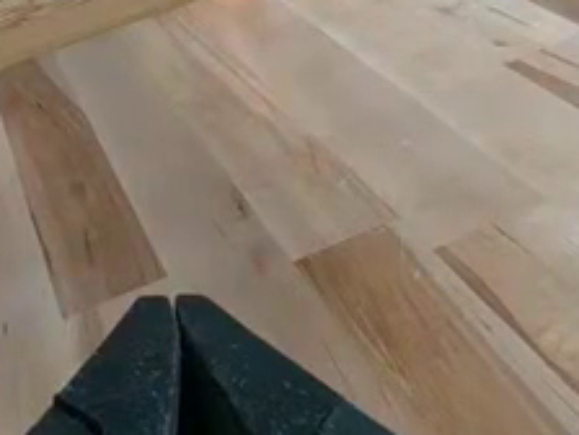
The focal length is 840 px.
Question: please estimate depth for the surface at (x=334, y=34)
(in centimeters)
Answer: Somewhere near 46 centimeters.

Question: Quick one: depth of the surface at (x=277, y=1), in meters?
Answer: Maybe 0.51 meters.

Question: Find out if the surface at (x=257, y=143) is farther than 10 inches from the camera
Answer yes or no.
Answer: yes

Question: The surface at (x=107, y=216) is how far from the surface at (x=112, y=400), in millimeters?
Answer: Somewhere around 300 millimeters.

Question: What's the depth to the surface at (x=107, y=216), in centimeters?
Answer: The surface at (x=107, y=216) sits about 37 centimeters away.

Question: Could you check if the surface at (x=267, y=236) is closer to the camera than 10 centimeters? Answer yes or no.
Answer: no

